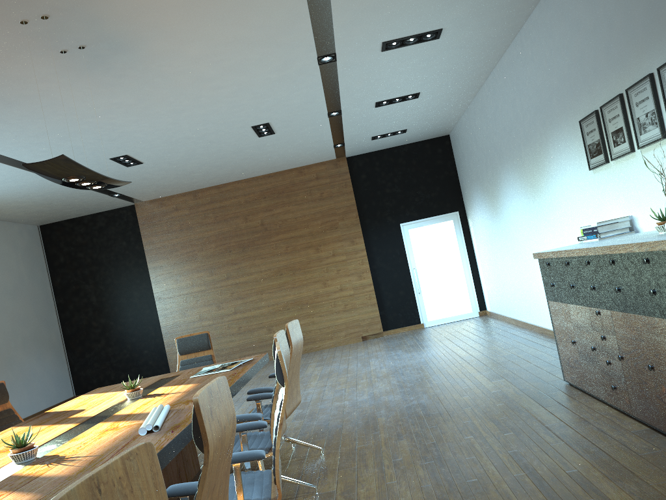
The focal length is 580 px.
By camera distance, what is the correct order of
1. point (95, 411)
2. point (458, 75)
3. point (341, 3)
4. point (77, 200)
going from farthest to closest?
point (77, 200), point (458, 75), point (341, 3), point (95, 411)

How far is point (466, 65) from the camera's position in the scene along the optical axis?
7.44 metres

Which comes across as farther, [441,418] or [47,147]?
[47,147]

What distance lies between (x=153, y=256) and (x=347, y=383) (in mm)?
5995

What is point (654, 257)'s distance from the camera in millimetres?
3256

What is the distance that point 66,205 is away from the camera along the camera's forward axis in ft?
34.8

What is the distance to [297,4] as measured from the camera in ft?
16.0

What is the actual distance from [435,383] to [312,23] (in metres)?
3.94

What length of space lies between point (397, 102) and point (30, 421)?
6.34 meters

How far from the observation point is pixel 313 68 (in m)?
6.41

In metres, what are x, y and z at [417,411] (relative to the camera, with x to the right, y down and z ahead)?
(0.80, 1.27, 5.45)

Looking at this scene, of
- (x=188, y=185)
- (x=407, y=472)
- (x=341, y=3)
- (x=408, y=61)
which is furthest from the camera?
(x=188, y=185)

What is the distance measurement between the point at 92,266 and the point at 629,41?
10584mm

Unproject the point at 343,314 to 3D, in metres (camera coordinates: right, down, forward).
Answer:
(0.20, 0.76, 11.64)

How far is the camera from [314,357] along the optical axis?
10828 mm

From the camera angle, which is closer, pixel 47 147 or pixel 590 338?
pixel 590 338

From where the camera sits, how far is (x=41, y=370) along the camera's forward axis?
11010 millimetres

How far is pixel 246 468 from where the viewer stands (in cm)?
335

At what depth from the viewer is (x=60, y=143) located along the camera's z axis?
712cm

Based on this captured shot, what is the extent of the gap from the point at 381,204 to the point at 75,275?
6.50m

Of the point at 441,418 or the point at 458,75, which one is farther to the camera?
the point at 458,75

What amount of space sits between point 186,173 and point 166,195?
69.0 inches

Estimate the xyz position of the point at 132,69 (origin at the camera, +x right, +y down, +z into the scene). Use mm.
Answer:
(-1897, -1952, 5448)
